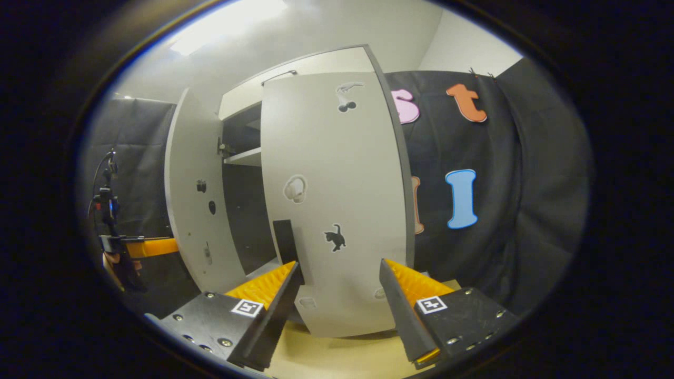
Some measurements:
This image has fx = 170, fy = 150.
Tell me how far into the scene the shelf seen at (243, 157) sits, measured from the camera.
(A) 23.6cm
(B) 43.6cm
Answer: (B) 43.6cm
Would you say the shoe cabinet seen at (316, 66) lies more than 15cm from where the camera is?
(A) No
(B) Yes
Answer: (B) Yes
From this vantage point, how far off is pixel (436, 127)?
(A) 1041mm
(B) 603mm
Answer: (B) 603mm
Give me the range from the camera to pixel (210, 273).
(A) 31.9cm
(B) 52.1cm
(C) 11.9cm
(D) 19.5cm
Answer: (A) 31.9cm
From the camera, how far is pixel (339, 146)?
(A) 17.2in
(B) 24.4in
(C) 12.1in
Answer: (C) 12.1in
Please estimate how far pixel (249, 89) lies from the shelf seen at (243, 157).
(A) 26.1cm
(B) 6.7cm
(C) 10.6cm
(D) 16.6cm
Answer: (A) 26.1cm
